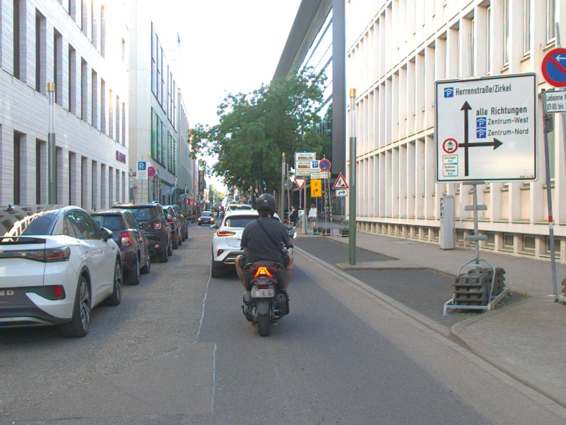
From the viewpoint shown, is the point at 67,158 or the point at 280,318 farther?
the point at 67,158

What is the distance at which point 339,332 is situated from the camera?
29.4ft

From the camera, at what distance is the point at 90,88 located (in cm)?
3135

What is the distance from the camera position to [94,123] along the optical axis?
3326 centimetres

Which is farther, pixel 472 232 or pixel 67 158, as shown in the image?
pixel 67 158

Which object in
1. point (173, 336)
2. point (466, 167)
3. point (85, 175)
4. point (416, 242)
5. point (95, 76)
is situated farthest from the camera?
point (95, 76)

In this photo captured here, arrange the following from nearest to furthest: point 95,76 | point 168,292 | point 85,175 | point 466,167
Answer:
point 466,167 → point 168,292 → point 85,175 → point 95,76

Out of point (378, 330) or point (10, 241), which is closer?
point (10, 241)

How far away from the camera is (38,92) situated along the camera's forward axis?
2269 cm

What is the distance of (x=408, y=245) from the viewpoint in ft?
80.9

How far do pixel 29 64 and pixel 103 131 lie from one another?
14248mm

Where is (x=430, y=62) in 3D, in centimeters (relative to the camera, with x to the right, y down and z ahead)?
(559, -539, 2613)

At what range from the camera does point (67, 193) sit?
26728mm

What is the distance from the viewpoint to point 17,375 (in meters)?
6.50

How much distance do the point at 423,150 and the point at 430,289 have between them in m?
15.0

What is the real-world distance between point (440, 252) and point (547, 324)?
1219cm

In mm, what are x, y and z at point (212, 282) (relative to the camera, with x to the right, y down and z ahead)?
(-1491, 1405, 14401)

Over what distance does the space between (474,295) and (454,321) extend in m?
1.02

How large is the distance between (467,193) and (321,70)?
39.9 m

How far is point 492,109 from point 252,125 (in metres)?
44.7

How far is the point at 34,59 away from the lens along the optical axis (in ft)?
72.4

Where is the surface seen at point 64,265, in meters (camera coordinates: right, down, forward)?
(-2.50, 0.58, 7.85)

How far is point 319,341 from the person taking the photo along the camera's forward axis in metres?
8.29
